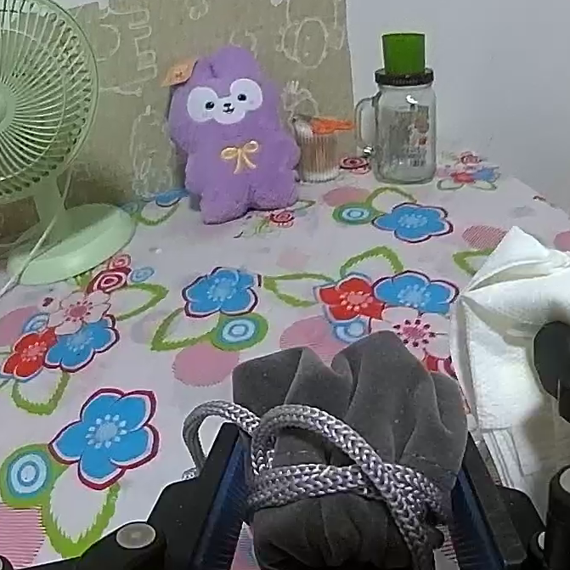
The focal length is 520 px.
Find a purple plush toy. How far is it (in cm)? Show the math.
Location: (224, 121)
Opposite edges: (181, 148), (280, 119)
Span in the image = √((280 - 181)² + (148 - 119)²) = 103 px
True span ≈ 12.3 cm
Depth = focal length · true span / span in the image = 520 · 12.3 / 103 = 62.1 cm
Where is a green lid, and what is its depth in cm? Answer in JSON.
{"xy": [403, 48], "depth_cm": 56.2}
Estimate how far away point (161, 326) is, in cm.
43.8
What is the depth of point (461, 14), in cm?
68.2
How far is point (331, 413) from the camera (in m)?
0.099
